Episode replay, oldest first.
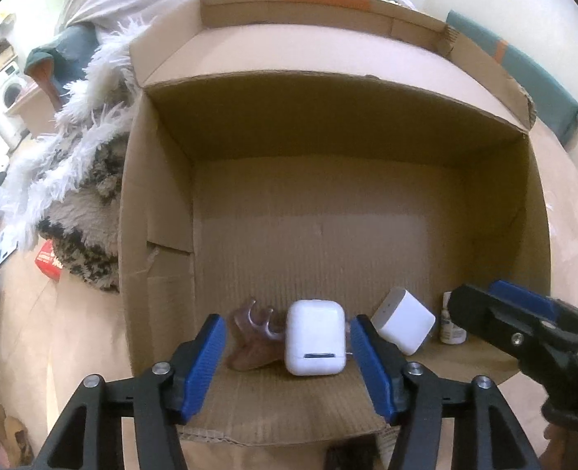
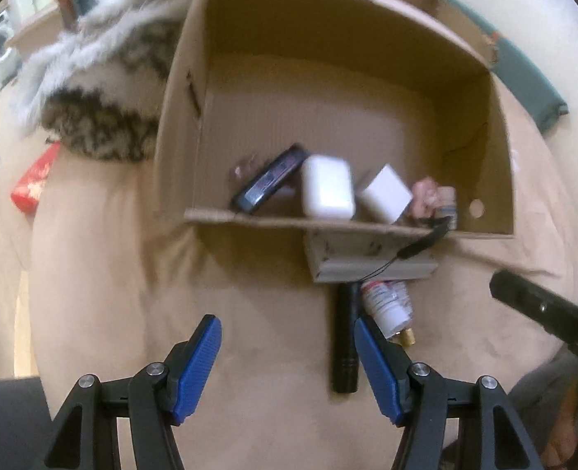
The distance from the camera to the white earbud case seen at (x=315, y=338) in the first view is 16.0 cm.
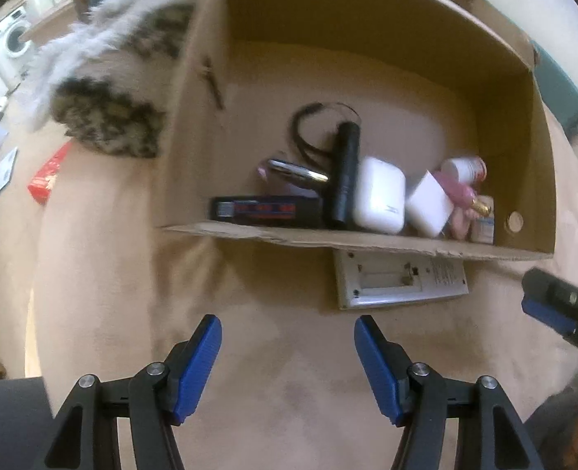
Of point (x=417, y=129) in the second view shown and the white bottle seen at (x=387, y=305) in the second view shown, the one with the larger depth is point (x=417, y=129) in the second view shown.
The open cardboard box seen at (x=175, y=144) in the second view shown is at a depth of 12.9 cm.
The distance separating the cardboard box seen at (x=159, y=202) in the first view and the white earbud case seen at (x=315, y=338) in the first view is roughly 13.2 cm.
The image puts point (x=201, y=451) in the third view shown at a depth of 11.9 cm.
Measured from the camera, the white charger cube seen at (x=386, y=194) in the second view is 21.1 cm away.
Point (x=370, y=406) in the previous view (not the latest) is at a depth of 16.7 cm.
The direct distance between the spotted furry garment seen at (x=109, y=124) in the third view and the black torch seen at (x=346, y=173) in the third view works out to 20.8 cm.
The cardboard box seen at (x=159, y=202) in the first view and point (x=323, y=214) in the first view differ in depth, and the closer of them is the cardboard box seen at (x=159, y=202) in the first view.
